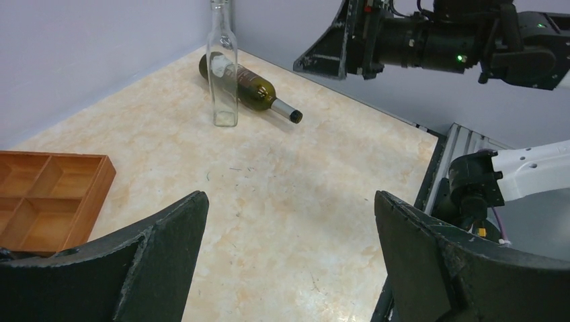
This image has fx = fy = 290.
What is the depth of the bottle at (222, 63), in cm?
53.2
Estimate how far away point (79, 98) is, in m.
0.629
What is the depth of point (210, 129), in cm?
63.9
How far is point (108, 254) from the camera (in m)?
0.071
